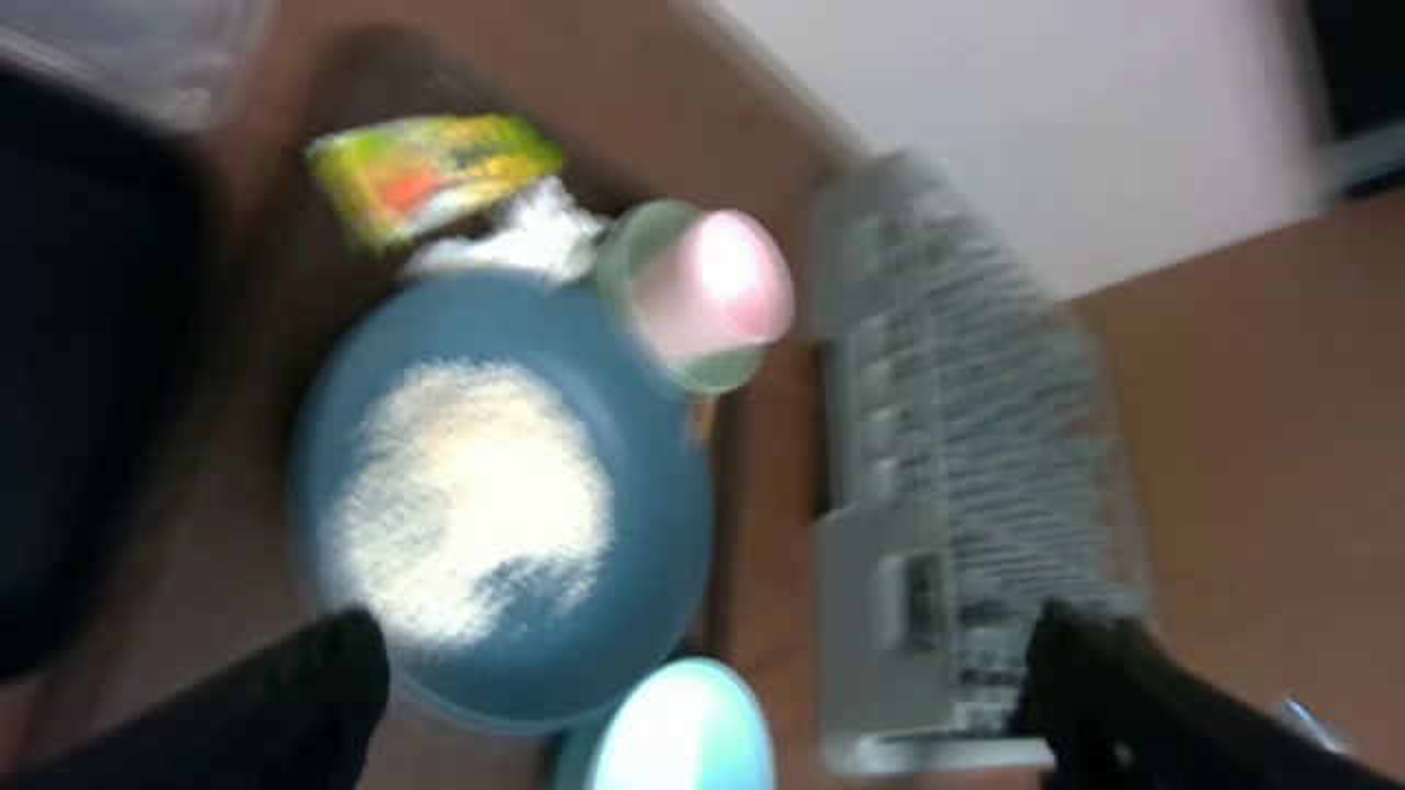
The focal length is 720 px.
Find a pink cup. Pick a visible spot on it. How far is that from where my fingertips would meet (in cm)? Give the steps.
Where the fingertips would meet: at (701, 649), depth ≈ 9.5 cm
Pink cup: at (710, 292), depth ≈ 37.6 cm
Ahead = object depth − fingertip depth = 37.6 − 9.5 = 28.1 cm
Right of the fingertips ≈ 0.2 cm
Down from the fingertips ≈ -8.8 cm
Total distance = √(ahead² + right² + down²) = √(28.1² + 0.2² + (-8.8)²) = 29.4 cm
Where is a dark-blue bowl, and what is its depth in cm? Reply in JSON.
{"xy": [538, 676], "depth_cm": 32.6}
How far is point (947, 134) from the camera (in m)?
0.784
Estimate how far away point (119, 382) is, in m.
0.248
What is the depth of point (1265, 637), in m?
0.819
